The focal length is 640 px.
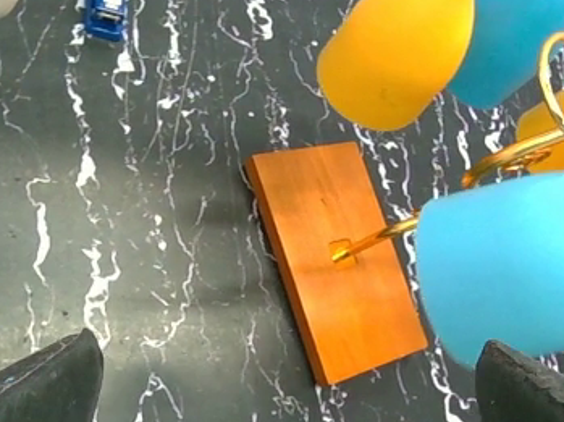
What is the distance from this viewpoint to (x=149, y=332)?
1.600 feet

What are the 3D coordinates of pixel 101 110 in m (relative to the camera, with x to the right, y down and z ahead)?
(-0.149, -0.082, 0.533)

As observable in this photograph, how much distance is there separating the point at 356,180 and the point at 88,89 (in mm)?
253

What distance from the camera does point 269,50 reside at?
640 mm

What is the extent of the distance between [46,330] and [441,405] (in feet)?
1.210

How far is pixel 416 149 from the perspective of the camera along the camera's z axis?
69.3cm

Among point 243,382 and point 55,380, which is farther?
point 243,382

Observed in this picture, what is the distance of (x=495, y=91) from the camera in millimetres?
465

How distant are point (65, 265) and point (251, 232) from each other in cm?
16.2

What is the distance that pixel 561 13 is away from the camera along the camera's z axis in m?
0.418

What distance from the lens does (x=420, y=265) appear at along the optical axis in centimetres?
27.4

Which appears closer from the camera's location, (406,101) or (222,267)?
(406,101)

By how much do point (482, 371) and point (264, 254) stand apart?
424mm

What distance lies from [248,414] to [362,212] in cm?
21.6

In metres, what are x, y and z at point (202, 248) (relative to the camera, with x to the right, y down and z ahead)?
(-0.066, 0.032, 0.534)

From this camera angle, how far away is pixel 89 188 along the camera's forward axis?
50.5cm

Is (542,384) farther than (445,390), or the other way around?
(445,390)

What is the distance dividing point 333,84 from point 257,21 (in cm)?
24.3

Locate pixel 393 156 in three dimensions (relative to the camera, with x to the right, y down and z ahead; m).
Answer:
(0.118, -0.057, 0.674)

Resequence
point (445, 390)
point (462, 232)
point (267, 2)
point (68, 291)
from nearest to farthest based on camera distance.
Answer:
point (462, 232), point (68, 291), point (445, 390), point (267, 2)

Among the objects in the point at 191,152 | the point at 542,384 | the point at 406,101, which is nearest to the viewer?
the point at 542,384

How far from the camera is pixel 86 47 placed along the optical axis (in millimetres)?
546

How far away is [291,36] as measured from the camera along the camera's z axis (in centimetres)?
66.1
